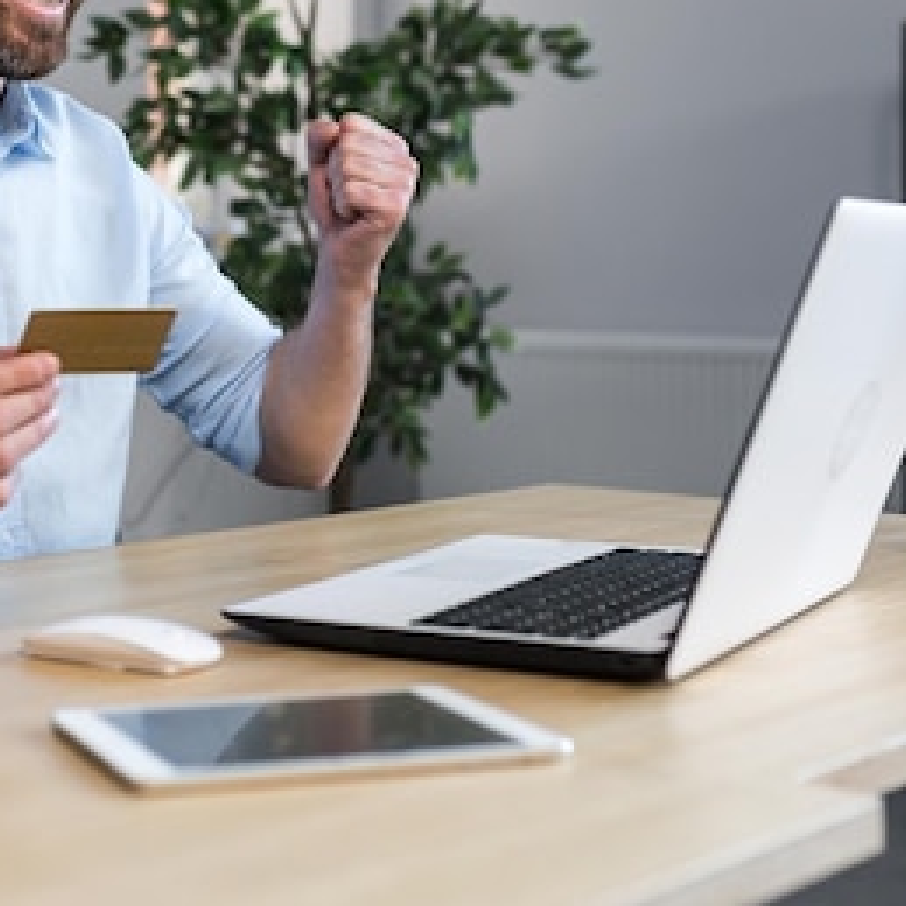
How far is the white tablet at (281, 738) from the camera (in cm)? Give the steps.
Endpoints: (81, 751), (530, 722)
Physical span ≈ 20.1 cm
Apparent span = √((530 - 81)² + (751 - 722)²) = 450 px
Focal length ≈ 2160 px
Distance from the camera = focal length · physical span / apparent span = 2160 · 20.1 / 450 = 96.5 cm
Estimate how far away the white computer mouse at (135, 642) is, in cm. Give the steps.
Endpoints: (28, 634), (221, 660)
Physical span ≈ 10.5 cm
Apparent span = √((221 - 28)² + (660 - 634)²) = 195 px
Distance from the camera = focal length · physical span / apparent span = 2160 · 10.5 / 195 = 116.3 cm
